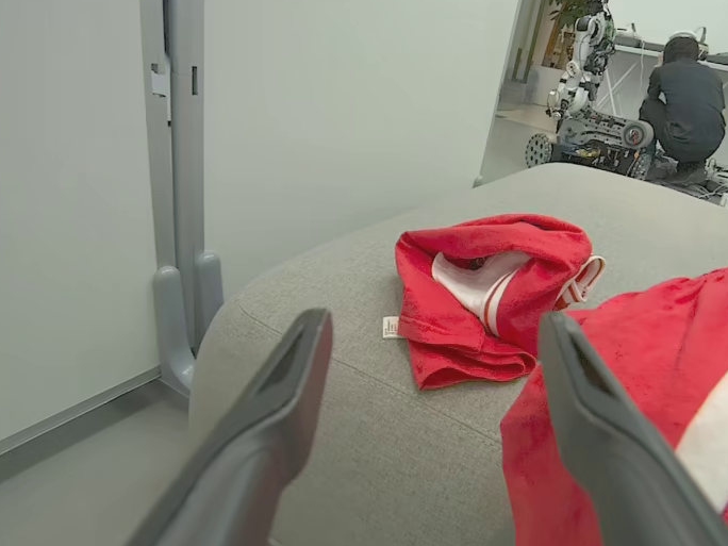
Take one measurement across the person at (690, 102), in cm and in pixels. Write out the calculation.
Actual size ≈ 41.4 cm
Endpoints: (651, 125), (723, 84)
Size in the image = √((723 - 651)² + (125 - 84)²) = 83 px
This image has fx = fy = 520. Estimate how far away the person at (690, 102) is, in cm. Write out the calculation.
Depth = focal length · actual size / size in the image = 520 · 41.4 / 83 = 259.4 cm
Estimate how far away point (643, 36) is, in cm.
364.3
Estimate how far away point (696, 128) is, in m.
2.625
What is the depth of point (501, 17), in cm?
127.2
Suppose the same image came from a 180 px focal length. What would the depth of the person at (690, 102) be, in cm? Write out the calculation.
Depth = focal length · actual size / size in the image = 180 · 41.4 / 83 = 89.8 cm
